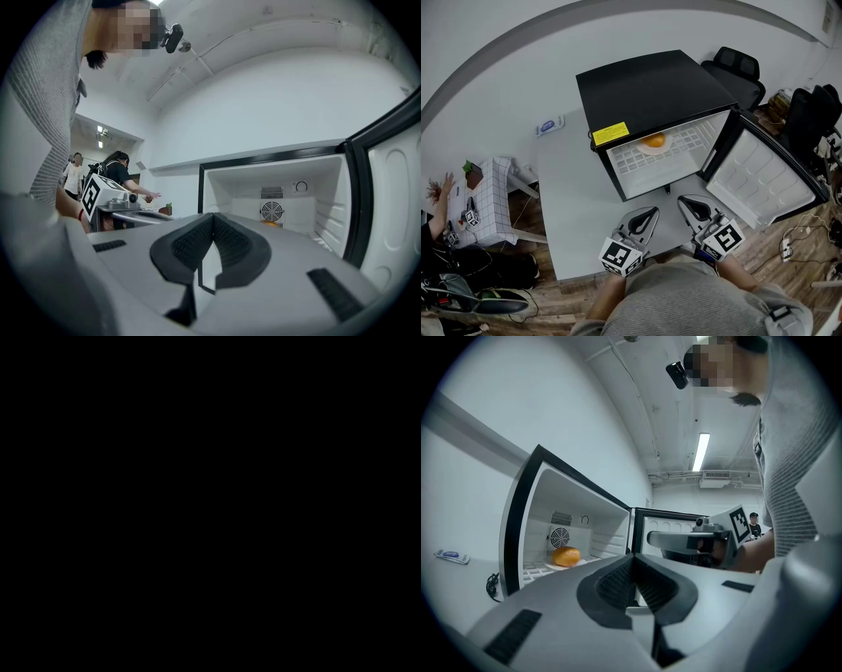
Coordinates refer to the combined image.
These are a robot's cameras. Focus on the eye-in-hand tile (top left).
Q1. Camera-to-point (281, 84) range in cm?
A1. 86.9cm from the camera.

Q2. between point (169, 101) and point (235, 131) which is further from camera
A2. Point (169, 101) is deeper.

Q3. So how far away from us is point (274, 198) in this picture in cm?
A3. The depth is 36.5cm.

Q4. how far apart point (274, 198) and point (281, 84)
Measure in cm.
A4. approx 137.8cm

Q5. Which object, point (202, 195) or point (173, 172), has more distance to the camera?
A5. My answer is point (173, 172).

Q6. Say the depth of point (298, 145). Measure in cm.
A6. Estimated at 70.6cm.

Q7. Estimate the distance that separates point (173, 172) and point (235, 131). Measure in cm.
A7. Around 117.1cm.

